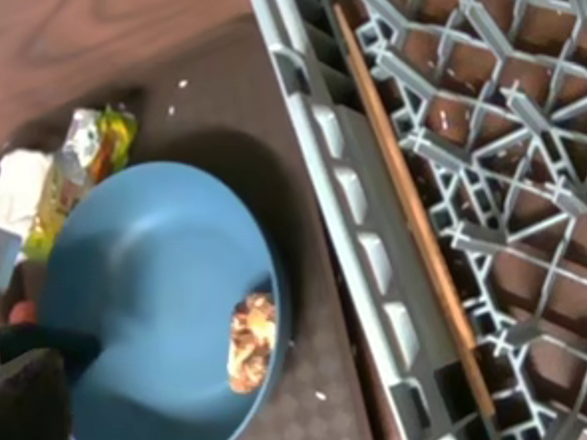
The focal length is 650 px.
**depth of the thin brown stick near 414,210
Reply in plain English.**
Its depth is about 38.5 centimeters.

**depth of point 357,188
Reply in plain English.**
Its depth is about 35.5 centimeters.

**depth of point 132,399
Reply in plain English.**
Its depth is about 49.8 centimeters.

